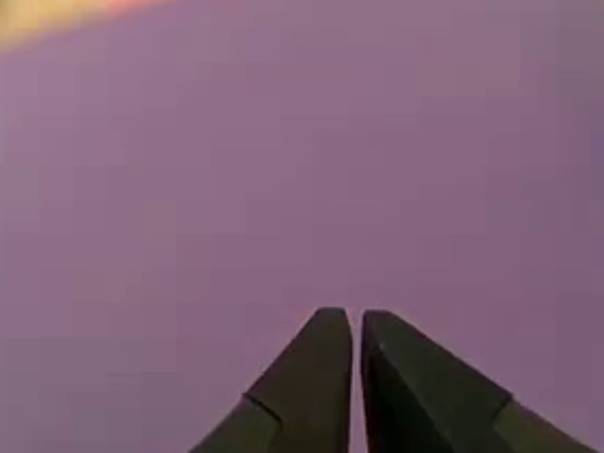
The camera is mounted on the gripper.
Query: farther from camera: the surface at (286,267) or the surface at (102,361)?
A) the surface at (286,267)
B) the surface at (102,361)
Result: A
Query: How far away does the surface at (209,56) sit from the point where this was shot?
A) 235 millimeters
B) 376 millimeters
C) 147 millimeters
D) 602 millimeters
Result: A
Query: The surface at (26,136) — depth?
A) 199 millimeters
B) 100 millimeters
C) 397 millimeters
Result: A
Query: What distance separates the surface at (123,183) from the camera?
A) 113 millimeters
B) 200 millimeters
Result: B
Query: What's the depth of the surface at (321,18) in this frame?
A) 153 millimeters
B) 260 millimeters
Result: B
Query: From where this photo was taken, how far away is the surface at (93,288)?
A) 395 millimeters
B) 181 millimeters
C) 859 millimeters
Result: B
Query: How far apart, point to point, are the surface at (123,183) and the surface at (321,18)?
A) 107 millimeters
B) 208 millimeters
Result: A
